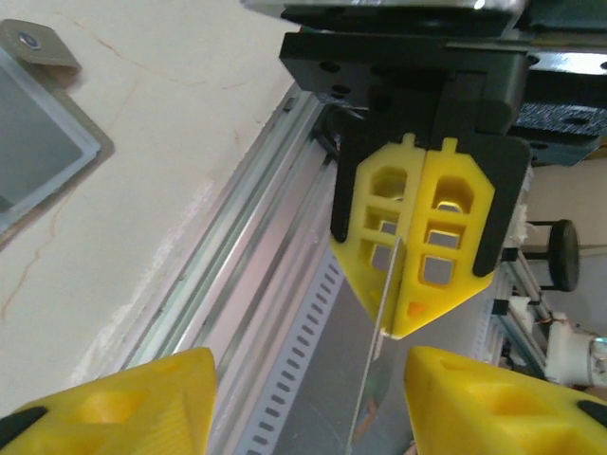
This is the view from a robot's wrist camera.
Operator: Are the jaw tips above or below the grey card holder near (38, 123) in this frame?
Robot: below
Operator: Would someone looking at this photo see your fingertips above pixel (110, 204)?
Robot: no
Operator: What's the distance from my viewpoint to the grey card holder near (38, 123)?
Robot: 203 millimetres
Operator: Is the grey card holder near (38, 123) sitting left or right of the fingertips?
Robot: left
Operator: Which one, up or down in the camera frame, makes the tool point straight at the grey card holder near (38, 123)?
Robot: up
